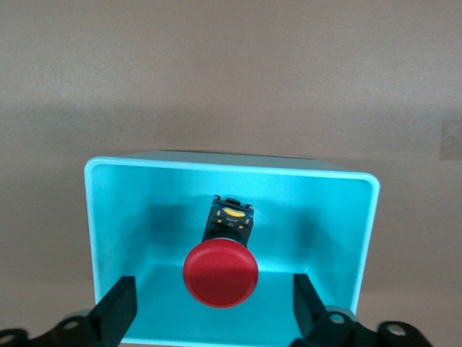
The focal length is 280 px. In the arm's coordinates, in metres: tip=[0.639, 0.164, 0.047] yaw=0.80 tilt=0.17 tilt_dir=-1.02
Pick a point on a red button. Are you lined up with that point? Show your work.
Red button: pixel (220, 269)
Going straight down, the gripper lands at: (215, 282)
Offset right in the image ≈ 0.005 m
Offset up in the image ≈ 0.022 m
Image right, in the arm's axes = (cos(yaw), sin(yaw)) = (cos(0.80), sin(0.80)) = (0.697, 0.717)
Image up, in the arm's axes = (-sin(yaw), cos(yaw)) = (-0.717, 0.697)
Move = offset right · image right + offset up · image up = 0.005 · (0.697, 0.717) + 0.022 · (-0.717, 0.697) = (-0.012, 0.019) m
Goal = tip + move = (0.639, 0.164) + (-0.012, 0.019) = (0.627, 0.183) m
Distance to move = √((-0.012)² + 0.019²) = 0.022 m
Lined up (within 0.02 m)? 0.022 ≥ 0.02, so no
